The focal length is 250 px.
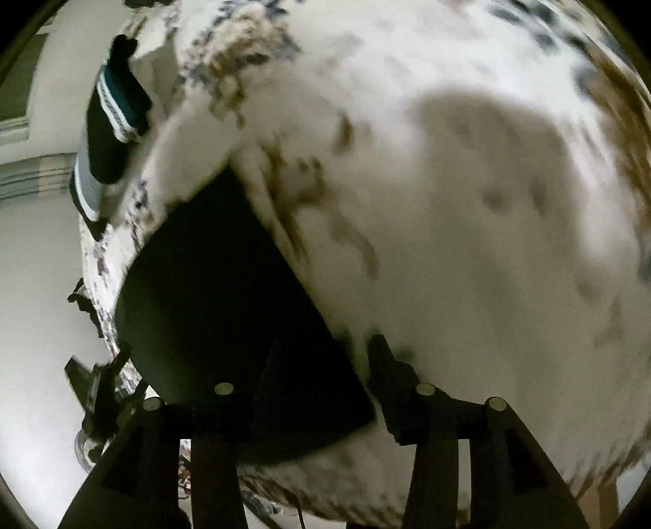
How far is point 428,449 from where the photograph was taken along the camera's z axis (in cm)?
5.7

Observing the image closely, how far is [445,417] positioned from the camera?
6.7 cm

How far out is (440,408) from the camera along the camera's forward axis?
71 mm

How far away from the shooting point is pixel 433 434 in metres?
0.062

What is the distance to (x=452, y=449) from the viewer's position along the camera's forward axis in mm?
56

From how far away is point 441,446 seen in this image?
0.057m
